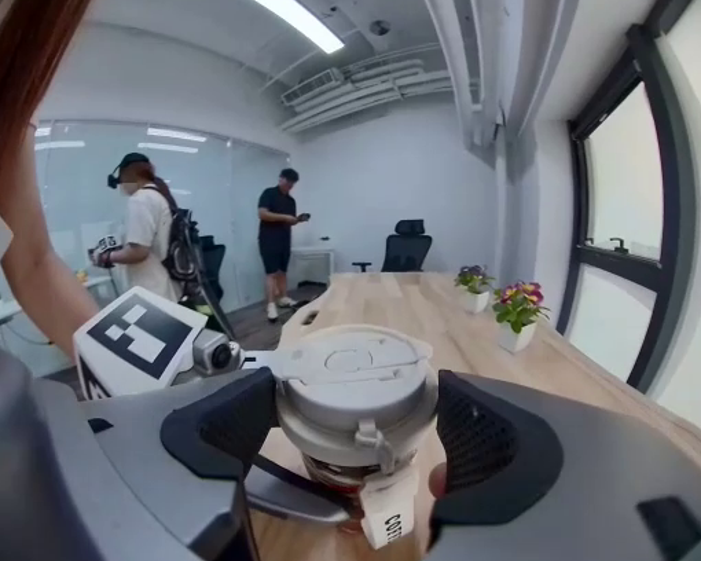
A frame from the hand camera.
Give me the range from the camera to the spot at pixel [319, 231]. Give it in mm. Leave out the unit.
3394
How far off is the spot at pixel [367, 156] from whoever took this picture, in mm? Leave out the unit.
2713
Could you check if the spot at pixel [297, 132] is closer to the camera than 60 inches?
nope
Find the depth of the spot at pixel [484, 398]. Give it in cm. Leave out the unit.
4.7
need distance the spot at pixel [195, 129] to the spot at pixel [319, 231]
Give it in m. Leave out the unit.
2.340
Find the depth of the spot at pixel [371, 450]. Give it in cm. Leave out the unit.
6.8
